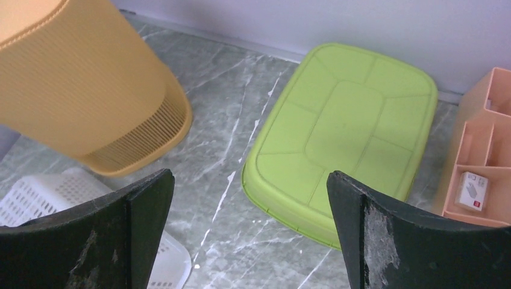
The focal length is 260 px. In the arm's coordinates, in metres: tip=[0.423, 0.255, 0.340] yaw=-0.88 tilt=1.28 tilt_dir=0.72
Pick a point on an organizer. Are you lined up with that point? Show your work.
Organizer: at (479, 150)
Spot straight below the gripper: (281, 230)
Error right in the image ≈ 0.320 m
Error up in the image ≈ 0.111 m
Image right, in the arm's axes = (cos(yaw), sin(yaw)) = (cos(-0.88), sin(-0.88)) = (0.637, -0.771)
Image up, in the arm's axes = (-sin(yaw), cos(yaw)) = (0.771, 0.637)
Move = error right × image right + error up × image up = 0.320 × (0.637, -0.771) + 0.111 × (0.771, 0.637) = (0.289, -0.176) m
Goal = tip + move = (0.423, 0.255) + (0.289, -0.176) = (0.712, 0.079) m
Length of the move = √(0.289² + (-0.176)²) = 0.338 m
Lined up (within 0.02 m)? 0.338 ≥ 0.02, so no
